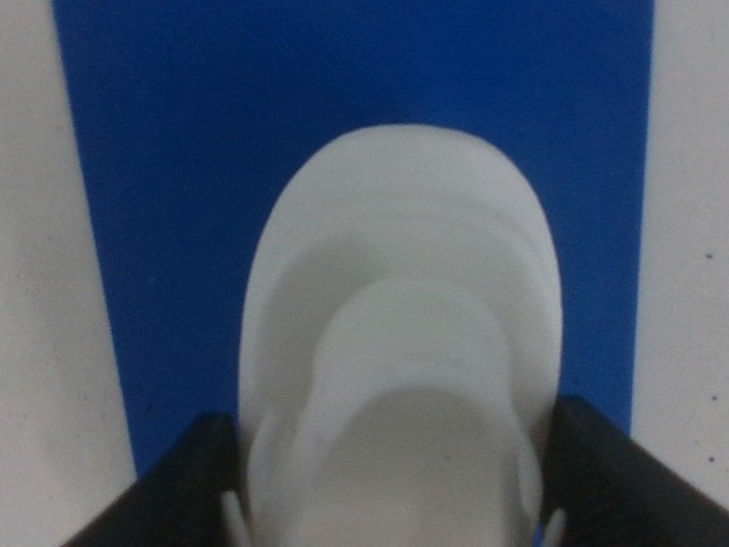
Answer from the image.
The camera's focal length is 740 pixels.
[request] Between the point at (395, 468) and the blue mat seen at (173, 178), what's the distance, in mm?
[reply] 73
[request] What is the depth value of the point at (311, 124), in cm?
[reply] 14.4
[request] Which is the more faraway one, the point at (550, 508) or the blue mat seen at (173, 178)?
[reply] blue mat seen at (173, 178)
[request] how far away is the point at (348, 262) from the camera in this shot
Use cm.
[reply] 13.7
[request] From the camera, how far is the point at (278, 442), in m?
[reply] 0.126
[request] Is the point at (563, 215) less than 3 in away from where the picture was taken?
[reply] No
